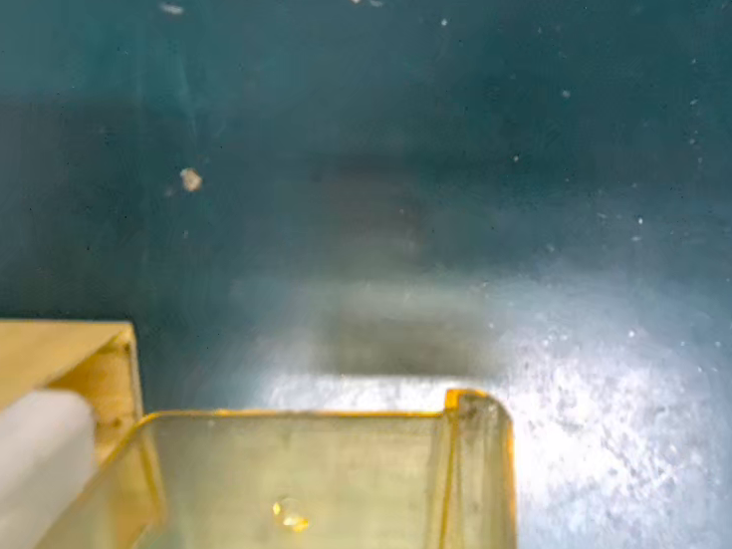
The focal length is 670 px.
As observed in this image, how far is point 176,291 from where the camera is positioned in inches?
6.36

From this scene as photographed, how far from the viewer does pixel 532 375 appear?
0.500 ft

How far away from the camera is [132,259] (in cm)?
16.1

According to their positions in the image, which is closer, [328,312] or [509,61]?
[509,61]

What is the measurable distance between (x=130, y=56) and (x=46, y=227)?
0.041 m

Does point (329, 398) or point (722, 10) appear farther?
point (329, 398)

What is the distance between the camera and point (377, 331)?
15.6 cm

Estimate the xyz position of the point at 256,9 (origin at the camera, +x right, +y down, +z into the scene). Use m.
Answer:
(-0.021, -0.051, 0.144)

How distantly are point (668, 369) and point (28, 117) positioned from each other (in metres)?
0.151

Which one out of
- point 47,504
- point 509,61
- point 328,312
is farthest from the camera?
point 328,312

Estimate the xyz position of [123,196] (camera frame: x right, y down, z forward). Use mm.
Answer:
(-51, -16, 158)

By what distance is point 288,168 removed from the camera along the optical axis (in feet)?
0.494

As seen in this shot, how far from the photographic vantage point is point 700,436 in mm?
151

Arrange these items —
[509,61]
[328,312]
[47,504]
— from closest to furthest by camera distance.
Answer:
1. [47,504]
2. [509,61]
3. [328,312]

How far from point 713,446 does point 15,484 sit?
14.1 centimetres

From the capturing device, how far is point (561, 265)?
14.5 cm

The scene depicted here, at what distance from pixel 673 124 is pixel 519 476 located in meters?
0.085

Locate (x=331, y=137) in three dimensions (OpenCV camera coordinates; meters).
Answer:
(-0.006, -0.027, 0.147)

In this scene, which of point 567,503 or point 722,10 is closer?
point 722,10

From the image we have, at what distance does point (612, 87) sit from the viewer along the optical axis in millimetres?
134

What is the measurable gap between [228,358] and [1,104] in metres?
0.070

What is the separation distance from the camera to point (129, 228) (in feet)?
0.523

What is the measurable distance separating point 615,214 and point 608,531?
0.247 feet
